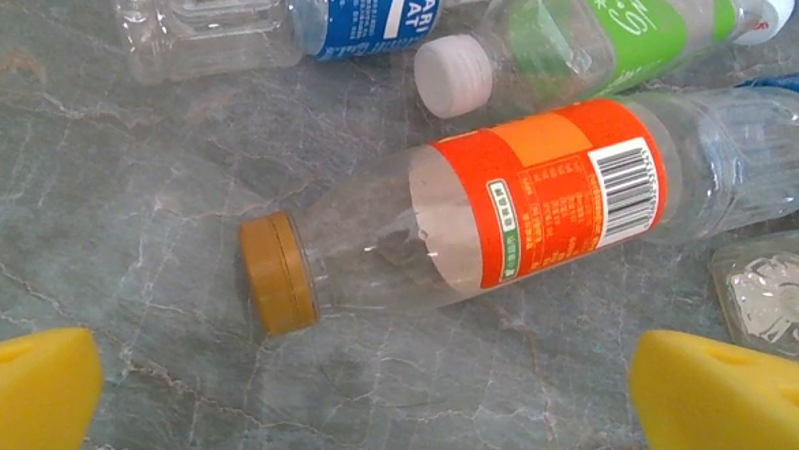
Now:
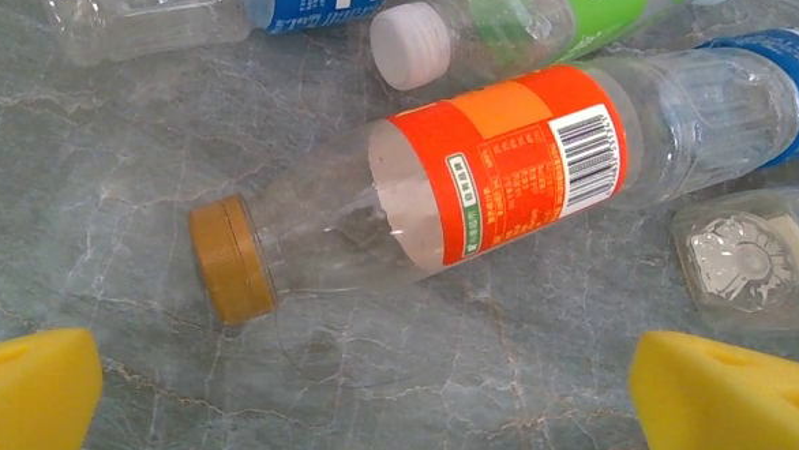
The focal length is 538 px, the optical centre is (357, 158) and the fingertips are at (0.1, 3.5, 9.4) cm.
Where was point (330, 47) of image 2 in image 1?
[375, 74]
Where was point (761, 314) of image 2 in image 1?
out of view
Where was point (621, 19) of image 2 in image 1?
[660, 56]
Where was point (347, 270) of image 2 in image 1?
[384, 289]
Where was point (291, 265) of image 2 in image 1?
[332, 280]
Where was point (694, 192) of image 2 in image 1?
[734, 230]
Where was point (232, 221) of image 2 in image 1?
[280, 235]
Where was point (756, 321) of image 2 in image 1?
out of view
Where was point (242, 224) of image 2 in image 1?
[289, 238]
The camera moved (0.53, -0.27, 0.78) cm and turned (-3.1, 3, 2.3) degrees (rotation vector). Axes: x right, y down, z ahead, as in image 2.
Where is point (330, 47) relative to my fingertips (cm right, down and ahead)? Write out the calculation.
Same point in image 1: (375, 74)
Lens distortion: small
Corrected for the turn = (375, 74) rotated by (3.1, -3, -2.3) degrees = (343, 44)
Disparity in x = 343 - 330 = 13 px
Pixels from centre = 343 - 357 = -14 px
Depth = (focal length * move right - pixels from centre * move ahead) / disparity = (538 * 0.53 - (-14) * 0.78) / 13 = (285.14 - (-10.92)) / 13 = 296.06 / 13 = 22.8 cm
Right of the camera = (x - centre x) * depth / focal length = (330 - 357) * 22.8 / 538 = -1.1 cm
Down from the camera = (y - centre y) * depth / focal length = (47 - 158) * 22.8 / 538 = -4.7 cm
From the fingertips = (right, down, depth) - fingertips = (-1.1, -4.7, 22.8) - (0.1, 3.5, 9.4) = (-1.2, -8.2, 13.4) cm
Would the fingertips close on that exact spot? no
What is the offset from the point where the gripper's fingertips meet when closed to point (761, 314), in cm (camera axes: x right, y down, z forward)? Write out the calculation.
Same point in image 1: out of view, so can't triangulate
Depth by eye ~ 21.7 cm
Right of the camera ~ 16.5 cm
Down from the camera ~ 6.4 cm
From the fingertips = (right, down, depth) - fingertips = (16.5, 6.4, 21.7) - (0.1, 3.5, 9.4) = (16.4, 2.9, 12.3) cm
Would the fingertips close on that exact spot? no
